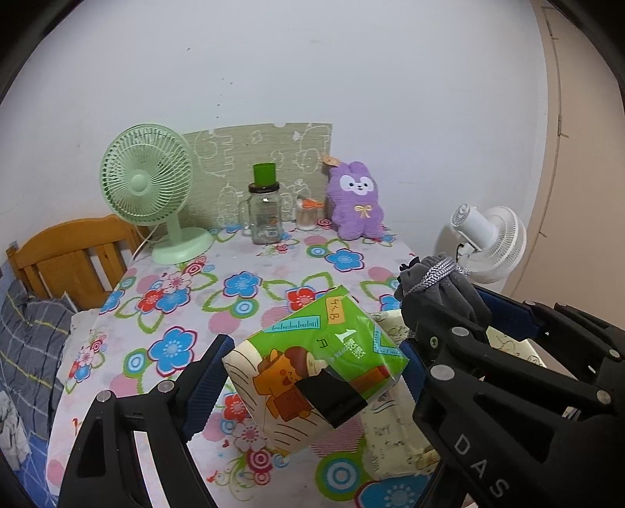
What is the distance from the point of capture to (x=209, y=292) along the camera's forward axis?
0.41 meters

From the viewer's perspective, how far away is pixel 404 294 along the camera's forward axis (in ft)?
0.41

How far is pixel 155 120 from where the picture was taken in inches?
17.28

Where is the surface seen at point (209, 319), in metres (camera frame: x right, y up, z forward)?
(-0.171, -0.075, 0.357)

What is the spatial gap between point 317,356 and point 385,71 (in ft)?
2.43

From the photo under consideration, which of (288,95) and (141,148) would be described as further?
(288,95)

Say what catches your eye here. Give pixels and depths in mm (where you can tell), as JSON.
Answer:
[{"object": "green plastic-wrapped tissue pack", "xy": [316, 367], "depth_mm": 96}, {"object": "glass jar", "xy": [265, 218]}]

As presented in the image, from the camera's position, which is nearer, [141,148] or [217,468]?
[217,468]

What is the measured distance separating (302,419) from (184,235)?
2.001 ft

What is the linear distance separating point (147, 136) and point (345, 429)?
0.55 metres

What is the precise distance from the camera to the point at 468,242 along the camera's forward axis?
26.70 inches

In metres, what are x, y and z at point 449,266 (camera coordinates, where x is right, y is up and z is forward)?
(0.073, 0.004, 0.116)

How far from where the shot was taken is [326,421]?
85 mm

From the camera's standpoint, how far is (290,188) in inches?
25.35

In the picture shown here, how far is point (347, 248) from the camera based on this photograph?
556 mm

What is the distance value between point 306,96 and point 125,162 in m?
0.46

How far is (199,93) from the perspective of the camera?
1.433 feet

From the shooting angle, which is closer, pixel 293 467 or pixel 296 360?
pixel 296 360
